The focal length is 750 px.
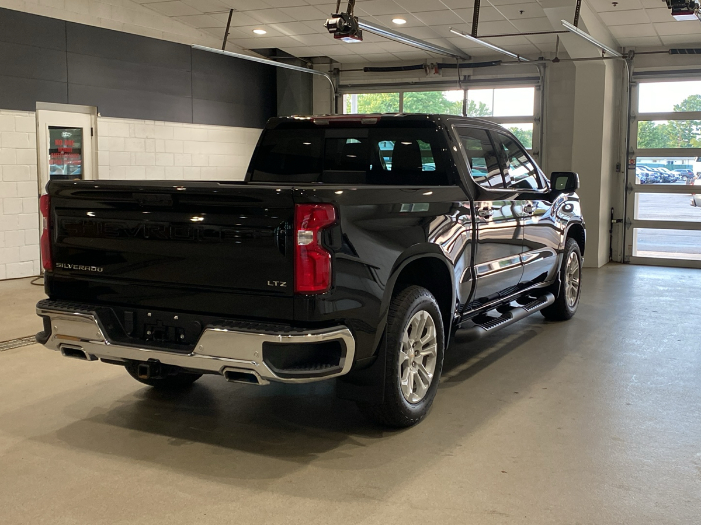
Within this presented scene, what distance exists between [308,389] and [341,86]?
9.22 m

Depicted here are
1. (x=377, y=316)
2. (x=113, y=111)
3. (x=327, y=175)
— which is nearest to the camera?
(x=377, y=316)

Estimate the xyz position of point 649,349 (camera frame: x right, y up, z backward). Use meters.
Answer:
(2.15, -0.62, -5.25)

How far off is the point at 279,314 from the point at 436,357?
1.11 meters

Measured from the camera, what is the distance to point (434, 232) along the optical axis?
3724 millimetres

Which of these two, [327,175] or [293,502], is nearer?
[293,502]

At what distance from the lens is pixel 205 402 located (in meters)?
4.06

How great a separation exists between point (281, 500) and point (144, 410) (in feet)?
4.49

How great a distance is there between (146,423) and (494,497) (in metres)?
1.80

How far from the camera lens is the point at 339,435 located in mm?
3544

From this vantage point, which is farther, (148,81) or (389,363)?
(148,81)

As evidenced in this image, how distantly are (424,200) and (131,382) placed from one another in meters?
2.08

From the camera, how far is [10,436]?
141 inches

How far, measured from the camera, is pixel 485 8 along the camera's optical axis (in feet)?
29.1

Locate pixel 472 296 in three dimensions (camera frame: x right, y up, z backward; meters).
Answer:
(0.71, -0.20, -4.28)

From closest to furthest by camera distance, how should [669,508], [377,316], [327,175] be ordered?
[669,508]
[377,316]
[327,175]

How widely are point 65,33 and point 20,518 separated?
25.1 ft

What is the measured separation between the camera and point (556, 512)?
2688mm

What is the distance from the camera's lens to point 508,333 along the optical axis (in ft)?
19.2

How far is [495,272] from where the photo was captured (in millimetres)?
4546

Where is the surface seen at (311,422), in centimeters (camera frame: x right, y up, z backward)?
(-19, -80, -373)

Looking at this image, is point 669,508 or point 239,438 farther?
point 239,438

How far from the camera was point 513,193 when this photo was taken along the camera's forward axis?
15.6 ft
